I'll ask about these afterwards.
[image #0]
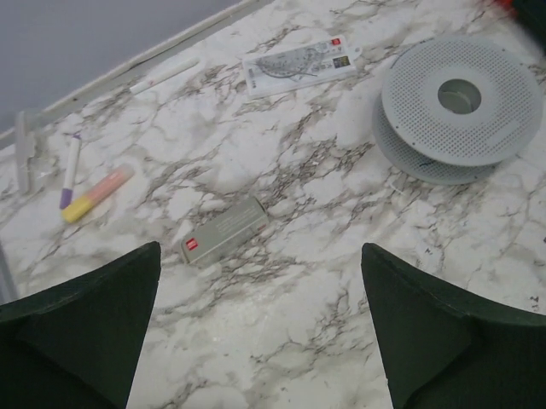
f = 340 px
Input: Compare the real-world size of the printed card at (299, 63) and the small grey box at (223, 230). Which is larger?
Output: Going with the printed card.
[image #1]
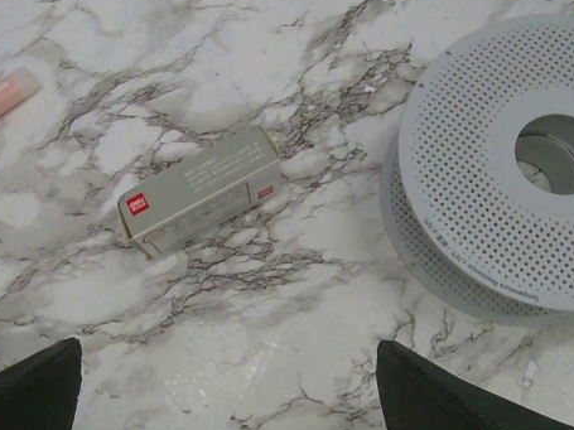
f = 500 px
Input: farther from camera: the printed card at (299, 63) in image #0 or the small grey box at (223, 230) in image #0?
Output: The printed card is the more distant one.
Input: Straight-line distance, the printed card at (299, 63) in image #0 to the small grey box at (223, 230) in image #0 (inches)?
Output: Best guess: 12.3 inches.
